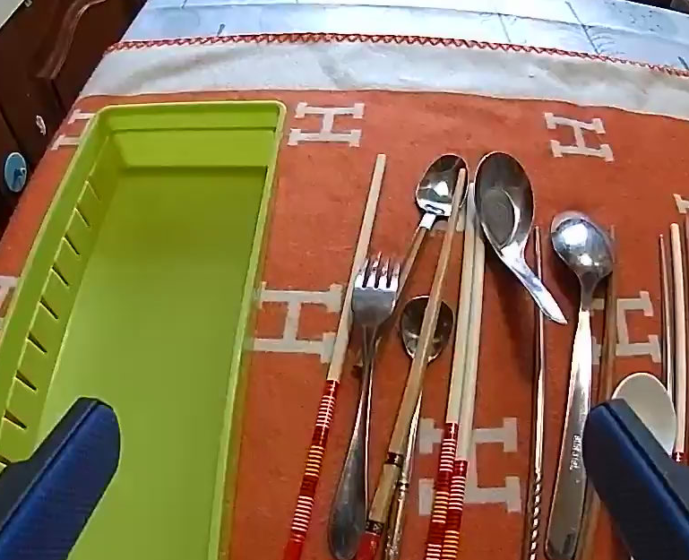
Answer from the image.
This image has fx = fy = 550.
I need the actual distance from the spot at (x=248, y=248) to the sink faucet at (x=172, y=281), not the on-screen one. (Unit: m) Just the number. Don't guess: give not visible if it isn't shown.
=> not visible
Does this frame include the lime green utensil tray? True or false?
=> true
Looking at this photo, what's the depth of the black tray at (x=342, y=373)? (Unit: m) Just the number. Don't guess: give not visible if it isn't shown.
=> not visible
Which lies at a shorter distance from the camera: the spot at (x=90, y=144) or the spot at (x=232, y=465)?
=> spot at (x=232, y=465)
Is a fork visible? True or false?
=> true
